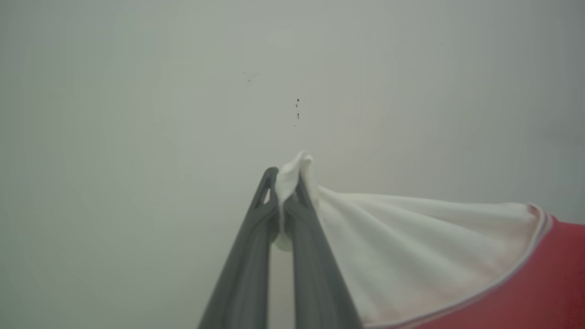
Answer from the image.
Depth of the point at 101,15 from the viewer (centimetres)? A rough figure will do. 41 centimetres
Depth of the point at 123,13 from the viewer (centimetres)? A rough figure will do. 41 centimetres
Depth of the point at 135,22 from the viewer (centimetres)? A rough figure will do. 41 centimetres
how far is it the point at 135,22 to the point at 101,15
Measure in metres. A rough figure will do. 0.07 metres
